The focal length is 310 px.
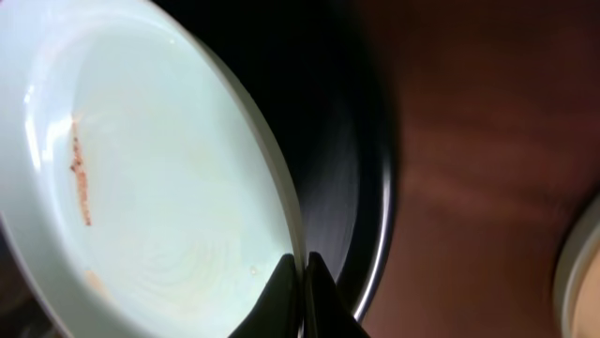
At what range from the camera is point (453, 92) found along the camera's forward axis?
150 millimetres

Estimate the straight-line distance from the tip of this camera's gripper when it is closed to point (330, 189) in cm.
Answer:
7.8

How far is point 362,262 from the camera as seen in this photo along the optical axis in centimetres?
18.0

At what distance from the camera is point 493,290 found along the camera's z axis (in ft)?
0.60

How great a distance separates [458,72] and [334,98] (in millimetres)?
61

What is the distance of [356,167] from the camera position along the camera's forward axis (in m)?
0.16

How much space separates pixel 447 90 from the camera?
0.491ft

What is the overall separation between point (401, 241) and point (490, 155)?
0.07 meters

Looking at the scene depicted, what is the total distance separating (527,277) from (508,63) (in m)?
0.12

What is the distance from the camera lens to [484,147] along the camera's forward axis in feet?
0.52

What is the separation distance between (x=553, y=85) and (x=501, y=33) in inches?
1.46

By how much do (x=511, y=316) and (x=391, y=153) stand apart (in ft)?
0.44

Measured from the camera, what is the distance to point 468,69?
5.73 inches

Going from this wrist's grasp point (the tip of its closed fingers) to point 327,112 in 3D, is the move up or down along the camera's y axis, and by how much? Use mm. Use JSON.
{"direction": "up", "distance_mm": 63}

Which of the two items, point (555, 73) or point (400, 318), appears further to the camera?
point (400, 318)

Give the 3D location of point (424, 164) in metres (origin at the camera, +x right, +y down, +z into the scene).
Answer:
(0.068, -0.002, 0.163)

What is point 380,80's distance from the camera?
149 mm

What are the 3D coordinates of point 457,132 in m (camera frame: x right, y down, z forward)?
(0.082, -0.018, 0.156)

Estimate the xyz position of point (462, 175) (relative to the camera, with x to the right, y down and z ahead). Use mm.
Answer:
(89, 4, 163)

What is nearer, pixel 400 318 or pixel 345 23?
pixel 345 23

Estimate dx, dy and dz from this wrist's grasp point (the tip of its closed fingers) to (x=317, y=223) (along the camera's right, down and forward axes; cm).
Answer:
(1.2, -0.3, 7.8)

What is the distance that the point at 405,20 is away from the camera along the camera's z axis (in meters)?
0.14

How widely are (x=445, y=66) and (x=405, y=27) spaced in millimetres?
27

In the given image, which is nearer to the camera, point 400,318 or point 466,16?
point 466,16
